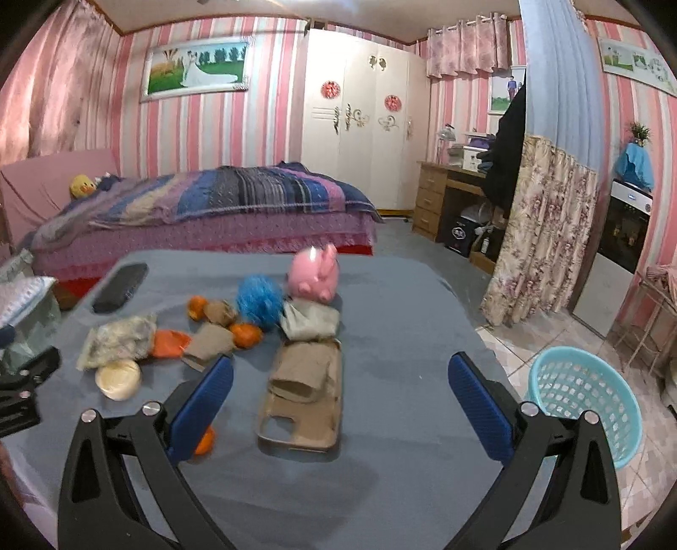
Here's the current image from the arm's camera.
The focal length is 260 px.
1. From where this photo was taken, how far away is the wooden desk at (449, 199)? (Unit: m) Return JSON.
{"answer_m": 2.18}
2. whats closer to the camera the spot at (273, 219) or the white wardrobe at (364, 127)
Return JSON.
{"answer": "spot at (273, 219)"}
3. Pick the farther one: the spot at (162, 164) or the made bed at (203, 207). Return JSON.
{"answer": "spot at (162, 164)"}
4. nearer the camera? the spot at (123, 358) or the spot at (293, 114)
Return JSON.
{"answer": "spot at (123, 358)"}
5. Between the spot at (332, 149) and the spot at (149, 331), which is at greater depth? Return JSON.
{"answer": "spot at (332, 149)"}
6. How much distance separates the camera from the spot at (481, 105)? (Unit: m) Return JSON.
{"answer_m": 1.99}
